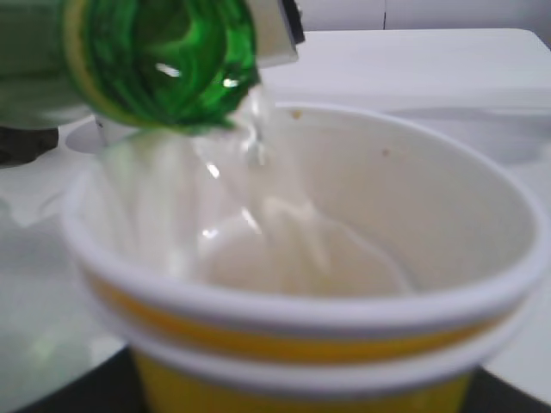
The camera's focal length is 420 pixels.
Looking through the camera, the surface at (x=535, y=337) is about 17.1 cm away.
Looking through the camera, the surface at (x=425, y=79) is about 41.7 cm away.
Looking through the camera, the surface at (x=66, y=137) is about 35.6 cm away.
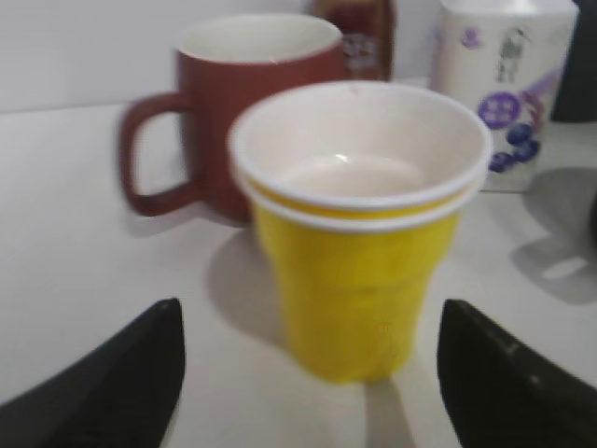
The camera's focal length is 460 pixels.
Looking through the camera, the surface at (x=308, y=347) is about 15.1 cm away.
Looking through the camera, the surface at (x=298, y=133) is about 15.4 cm away.
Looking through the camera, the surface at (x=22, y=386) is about 15.9 cm away.
